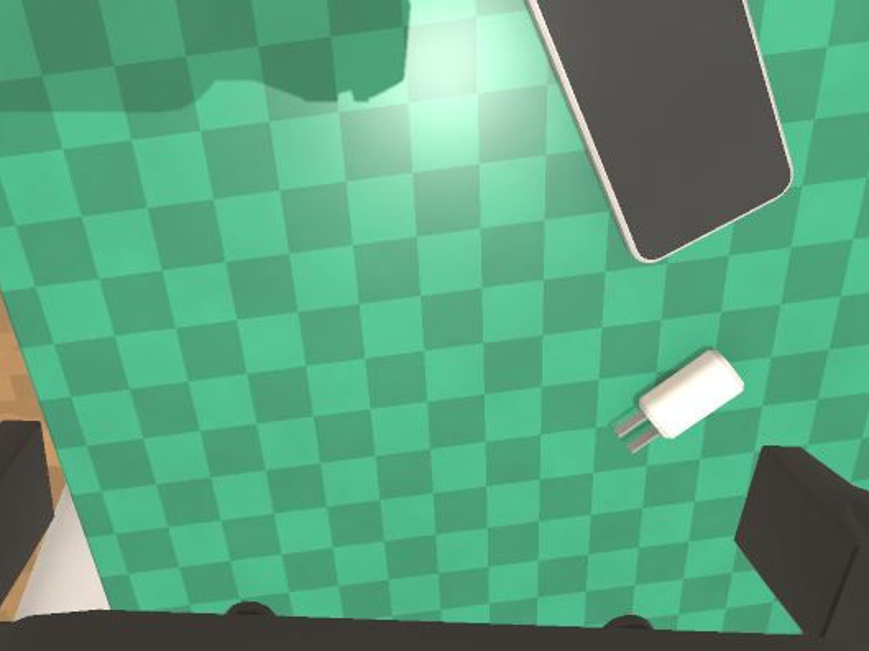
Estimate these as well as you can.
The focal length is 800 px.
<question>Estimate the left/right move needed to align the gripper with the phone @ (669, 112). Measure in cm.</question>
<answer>right by 11.9 centimeters</answer>
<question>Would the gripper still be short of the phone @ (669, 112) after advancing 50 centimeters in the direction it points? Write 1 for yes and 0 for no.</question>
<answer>0</answer>
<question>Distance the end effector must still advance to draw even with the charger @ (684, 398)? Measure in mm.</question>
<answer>233 millimeters</answer>
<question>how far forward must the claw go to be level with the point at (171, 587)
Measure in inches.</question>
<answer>9.4 inches</answer>
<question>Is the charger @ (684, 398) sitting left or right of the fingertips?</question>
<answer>right</answer>
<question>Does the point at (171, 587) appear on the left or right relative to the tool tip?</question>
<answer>left</answer>
